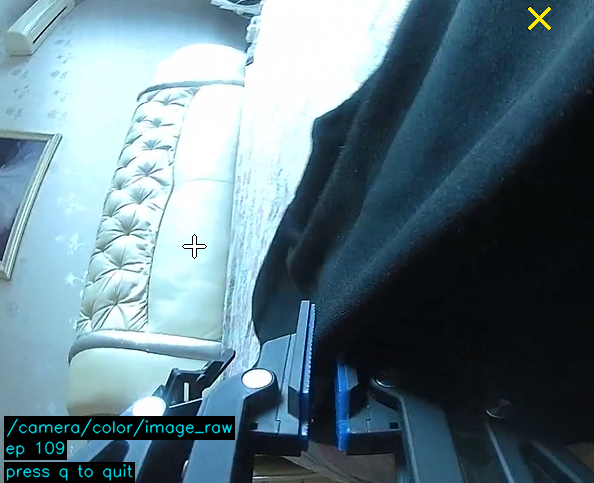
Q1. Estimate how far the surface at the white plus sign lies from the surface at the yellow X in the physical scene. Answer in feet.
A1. 4.3 feet.

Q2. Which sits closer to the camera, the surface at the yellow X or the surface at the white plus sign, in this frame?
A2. The surface at the yellow X.

